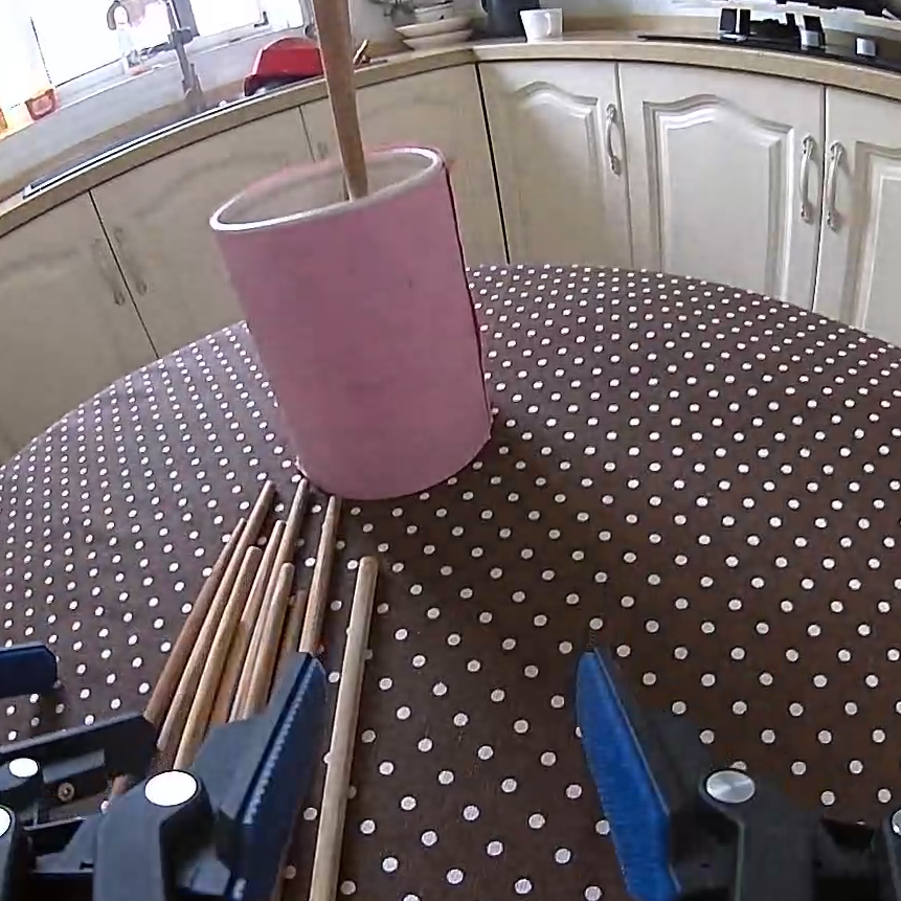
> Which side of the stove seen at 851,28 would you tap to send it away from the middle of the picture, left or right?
left
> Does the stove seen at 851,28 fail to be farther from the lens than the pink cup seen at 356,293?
no
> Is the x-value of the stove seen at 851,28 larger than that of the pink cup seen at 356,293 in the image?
yes
